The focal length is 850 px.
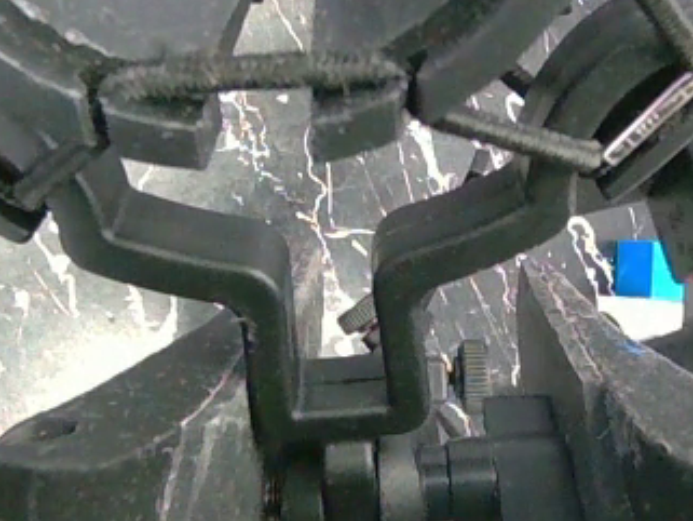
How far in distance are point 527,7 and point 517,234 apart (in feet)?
0.097

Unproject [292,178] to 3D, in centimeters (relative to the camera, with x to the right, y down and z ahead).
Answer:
(-2.7, -4.3, 43.9)

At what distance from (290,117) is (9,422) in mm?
190

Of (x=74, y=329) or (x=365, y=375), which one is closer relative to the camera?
(x=365, y=375)

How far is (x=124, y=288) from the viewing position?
399 mm

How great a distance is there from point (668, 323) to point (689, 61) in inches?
20.01

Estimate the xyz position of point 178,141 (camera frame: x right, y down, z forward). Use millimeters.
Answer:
(-14, -10, 73)

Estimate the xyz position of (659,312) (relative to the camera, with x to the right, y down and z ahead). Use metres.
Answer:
(0.202, 0.034, 0.536)

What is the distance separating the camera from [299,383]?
0.299 feet

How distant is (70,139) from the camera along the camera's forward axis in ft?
0.234

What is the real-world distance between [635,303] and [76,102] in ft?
1.668

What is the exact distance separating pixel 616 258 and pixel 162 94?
1.730 feet

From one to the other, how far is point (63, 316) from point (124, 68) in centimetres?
33.5

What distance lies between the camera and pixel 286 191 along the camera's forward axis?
1.438ft

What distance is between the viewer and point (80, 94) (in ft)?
0.226

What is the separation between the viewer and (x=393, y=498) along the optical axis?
10.4 centimetres

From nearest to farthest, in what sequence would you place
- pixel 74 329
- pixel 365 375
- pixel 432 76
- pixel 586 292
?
pixel 432 76 → pixel 365 375 → pixel 74 329 → pixel 586 292

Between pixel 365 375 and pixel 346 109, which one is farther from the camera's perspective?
pixel 365 375

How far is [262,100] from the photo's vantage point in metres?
0.430

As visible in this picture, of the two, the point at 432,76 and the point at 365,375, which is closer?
the point at 432,76

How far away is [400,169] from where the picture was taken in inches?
18.63

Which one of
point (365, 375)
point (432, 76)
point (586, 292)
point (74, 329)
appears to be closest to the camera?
point (432, 76)

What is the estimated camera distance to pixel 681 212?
291 millimetres
